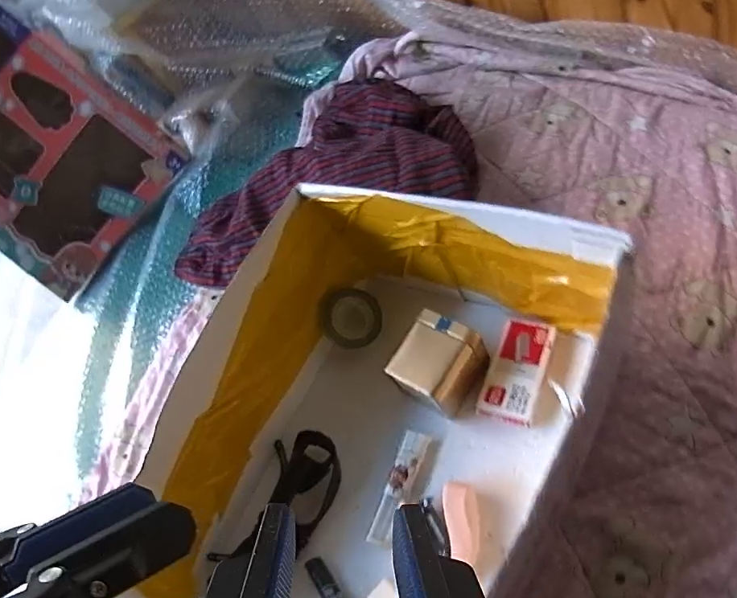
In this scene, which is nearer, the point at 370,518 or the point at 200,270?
the point at 370,518

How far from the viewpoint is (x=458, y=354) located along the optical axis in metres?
0.305

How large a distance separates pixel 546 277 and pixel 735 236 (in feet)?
0.617

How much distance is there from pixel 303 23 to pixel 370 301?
1.423 feet

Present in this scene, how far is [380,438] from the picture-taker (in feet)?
1.127

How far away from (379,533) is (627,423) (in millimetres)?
181

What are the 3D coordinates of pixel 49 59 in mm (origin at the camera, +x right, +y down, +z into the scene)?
(-420, -357, 524)

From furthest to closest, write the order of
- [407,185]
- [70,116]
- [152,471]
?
[70,116]
[407,185]
[152,471]

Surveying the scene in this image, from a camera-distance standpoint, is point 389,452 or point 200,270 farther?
point 200,270

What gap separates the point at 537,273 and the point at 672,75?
1.034 feet

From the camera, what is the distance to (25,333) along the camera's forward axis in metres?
0.700

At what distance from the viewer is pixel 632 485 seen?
0.847ft

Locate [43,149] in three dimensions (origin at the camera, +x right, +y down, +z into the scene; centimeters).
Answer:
(-44.9, -23.7, 57.5)

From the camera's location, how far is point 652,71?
0.409 meters

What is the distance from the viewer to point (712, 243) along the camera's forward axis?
0.315 m

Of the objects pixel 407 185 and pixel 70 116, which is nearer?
pixel 407 185

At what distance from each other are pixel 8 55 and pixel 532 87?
26.42 inches

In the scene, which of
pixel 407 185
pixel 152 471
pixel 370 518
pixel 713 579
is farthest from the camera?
pixel 407 185

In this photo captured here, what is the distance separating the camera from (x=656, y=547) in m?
0.231

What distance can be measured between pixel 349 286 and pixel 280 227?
0.095m

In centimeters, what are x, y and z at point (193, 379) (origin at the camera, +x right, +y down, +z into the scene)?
(-11.3, 5.0, 30.3)

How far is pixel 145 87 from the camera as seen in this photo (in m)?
0.700

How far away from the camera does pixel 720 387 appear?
264 millimetres
